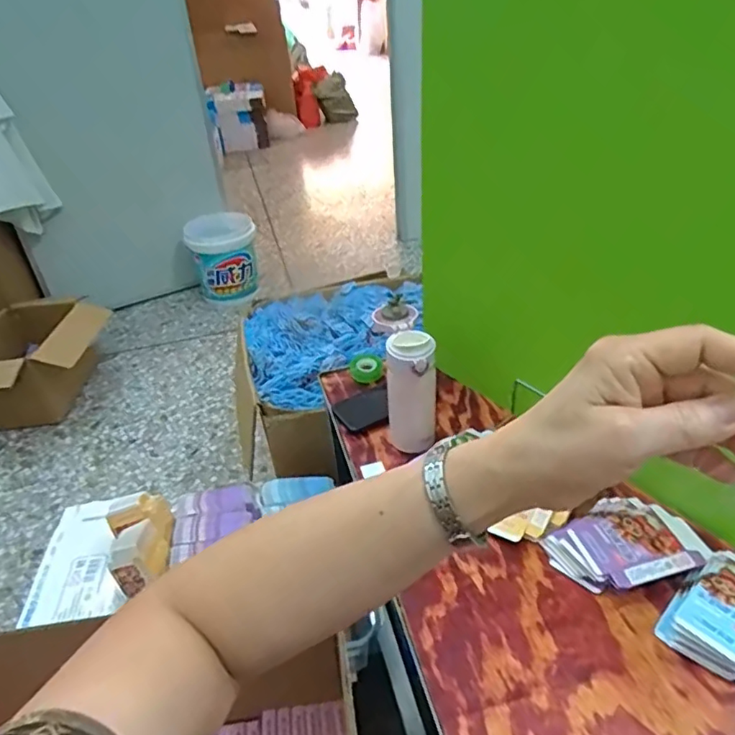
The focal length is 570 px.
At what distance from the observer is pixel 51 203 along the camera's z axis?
209.0cm

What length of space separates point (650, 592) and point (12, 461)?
189.0 cm

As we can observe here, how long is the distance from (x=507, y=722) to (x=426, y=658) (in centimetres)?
9.5

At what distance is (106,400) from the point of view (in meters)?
2.046

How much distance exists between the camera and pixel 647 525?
2.214 ft

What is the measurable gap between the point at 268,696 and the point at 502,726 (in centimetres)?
49.2

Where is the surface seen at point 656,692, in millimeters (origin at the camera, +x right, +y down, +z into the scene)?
(281, 316, 551)

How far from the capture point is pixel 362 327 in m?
1.294

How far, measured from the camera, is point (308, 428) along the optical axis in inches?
44.13

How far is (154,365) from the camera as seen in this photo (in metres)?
2.175

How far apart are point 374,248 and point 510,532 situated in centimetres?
223.4

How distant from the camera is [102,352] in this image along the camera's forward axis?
230.8cm

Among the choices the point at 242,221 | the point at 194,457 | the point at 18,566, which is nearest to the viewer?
the point at 18,566

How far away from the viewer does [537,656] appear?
0.586 metres

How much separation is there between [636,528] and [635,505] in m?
0.040

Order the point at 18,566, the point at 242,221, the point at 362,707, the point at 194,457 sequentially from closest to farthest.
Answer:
the point at 362,707
the point at 18,566
the point at 194,457
the point at 242,221

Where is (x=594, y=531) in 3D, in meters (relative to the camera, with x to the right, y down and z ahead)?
(0.271, 0.196, 0.678)

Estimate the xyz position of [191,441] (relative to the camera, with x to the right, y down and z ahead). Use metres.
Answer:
(-0.567, 0.238, 1.829)

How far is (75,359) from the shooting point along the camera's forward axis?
1861mm

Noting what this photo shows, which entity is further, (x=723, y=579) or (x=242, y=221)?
(x=242, y=221)

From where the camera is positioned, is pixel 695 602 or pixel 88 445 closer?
pixel 695 602

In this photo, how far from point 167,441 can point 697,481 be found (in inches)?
59.74

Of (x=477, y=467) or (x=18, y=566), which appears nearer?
(x=477, y=467)
